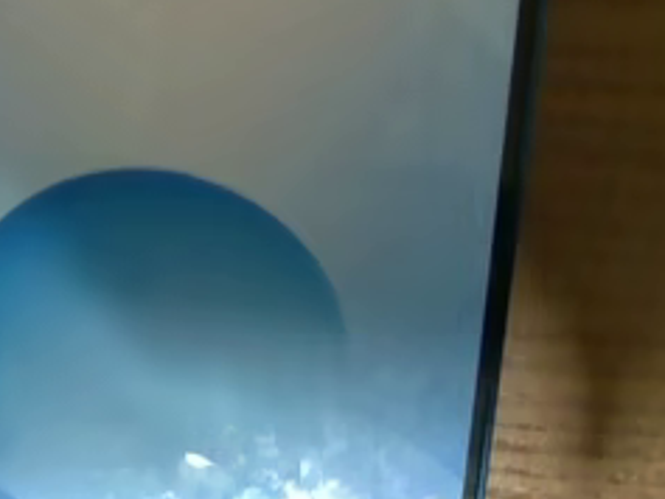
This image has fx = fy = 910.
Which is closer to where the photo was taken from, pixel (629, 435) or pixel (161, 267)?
The closer one is pixel (161, 267).
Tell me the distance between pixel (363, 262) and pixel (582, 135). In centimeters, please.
Estimated: 2.8 centimeters.
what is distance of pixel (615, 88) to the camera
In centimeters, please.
About 10.2 centimeters.
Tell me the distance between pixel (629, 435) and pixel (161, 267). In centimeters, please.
~6.1 centimeters
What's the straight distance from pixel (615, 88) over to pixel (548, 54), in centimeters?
Best guess: 0.8 centimeters.
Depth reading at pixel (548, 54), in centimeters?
It's roughly 10.0 centimeters from the lens.
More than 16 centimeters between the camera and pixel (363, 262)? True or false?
False.
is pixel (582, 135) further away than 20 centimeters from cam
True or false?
False.
